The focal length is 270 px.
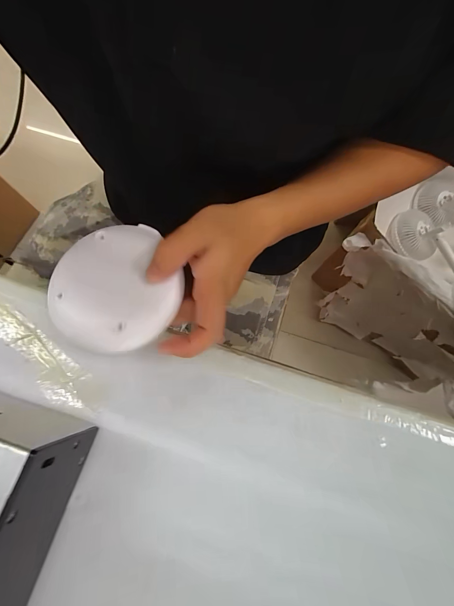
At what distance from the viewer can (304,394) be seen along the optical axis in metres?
0.21

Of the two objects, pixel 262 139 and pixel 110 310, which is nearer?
pixel 110 310

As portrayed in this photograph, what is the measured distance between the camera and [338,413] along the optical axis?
0.21m

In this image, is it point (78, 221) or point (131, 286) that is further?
point (78, 221)

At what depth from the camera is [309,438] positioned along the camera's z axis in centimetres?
20.7

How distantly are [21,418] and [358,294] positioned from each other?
89.3cm

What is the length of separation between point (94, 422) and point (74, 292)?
0.10 meters

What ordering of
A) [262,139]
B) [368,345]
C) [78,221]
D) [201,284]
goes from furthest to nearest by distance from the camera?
[368,345], [78,221], [262,139], [201,284]

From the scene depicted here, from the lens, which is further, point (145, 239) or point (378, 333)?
point (378, 333)

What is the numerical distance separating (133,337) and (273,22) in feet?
0.96

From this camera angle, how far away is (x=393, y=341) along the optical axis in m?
0.85

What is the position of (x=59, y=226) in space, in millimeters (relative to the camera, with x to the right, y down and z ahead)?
(-260, -118, 419)

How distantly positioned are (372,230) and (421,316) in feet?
0.82

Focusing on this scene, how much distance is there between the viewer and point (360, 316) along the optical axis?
89.9cm

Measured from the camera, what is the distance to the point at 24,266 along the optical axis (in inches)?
16.49

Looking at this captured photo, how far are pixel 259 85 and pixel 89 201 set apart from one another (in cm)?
29.9

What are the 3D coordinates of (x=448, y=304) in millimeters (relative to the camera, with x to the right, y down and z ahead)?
(494, 3, 603)

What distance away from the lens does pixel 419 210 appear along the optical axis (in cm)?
71.4

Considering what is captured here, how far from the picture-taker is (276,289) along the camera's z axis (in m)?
0.43

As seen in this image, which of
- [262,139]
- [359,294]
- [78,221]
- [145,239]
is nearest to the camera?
[145,239]

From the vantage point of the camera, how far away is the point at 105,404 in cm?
21.0

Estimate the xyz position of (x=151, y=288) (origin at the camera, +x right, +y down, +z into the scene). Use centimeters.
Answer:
(-5.8, -1.1, 20.6)
